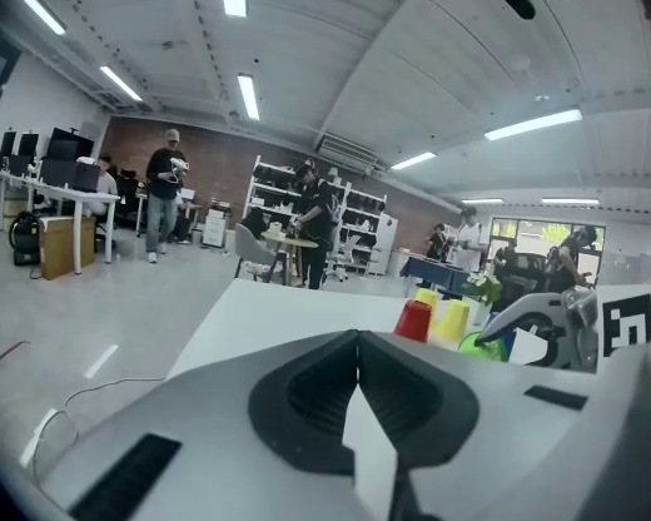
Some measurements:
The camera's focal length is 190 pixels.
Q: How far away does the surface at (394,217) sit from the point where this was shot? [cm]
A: around 453.3 centimeters
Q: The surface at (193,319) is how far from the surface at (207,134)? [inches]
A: around 168.7 inches
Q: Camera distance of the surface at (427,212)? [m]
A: around 4.648 meters
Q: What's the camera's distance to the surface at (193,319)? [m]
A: around 1.406 meters
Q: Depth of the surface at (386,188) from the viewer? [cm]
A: around 439.7 centimeters
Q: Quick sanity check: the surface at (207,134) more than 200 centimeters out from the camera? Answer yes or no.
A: yes
